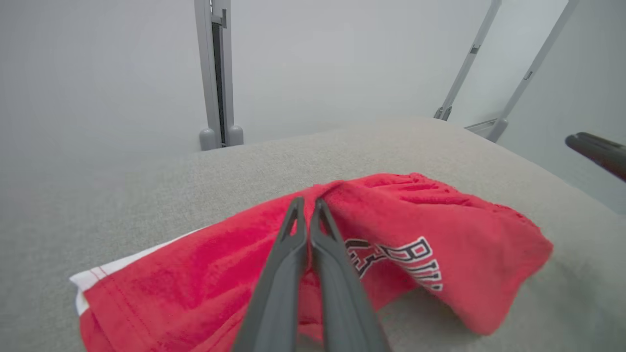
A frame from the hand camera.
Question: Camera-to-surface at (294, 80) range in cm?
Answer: 67.0

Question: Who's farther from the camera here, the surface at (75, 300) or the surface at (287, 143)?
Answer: surface at (287, 143)

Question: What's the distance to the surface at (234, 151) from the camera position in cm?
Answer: 35.0

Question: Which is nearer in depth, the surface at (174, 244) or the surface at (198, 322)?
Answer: surface at (198, 322)

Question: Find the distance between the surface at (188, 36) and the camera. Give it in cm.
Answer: 48.1

